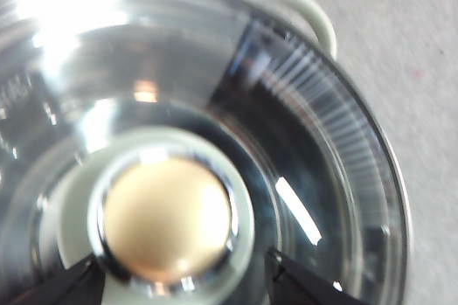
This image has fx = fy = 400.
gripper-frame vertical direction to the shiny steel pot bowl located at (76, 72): up
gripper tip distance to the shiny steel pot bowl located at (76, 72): 13.3 cm
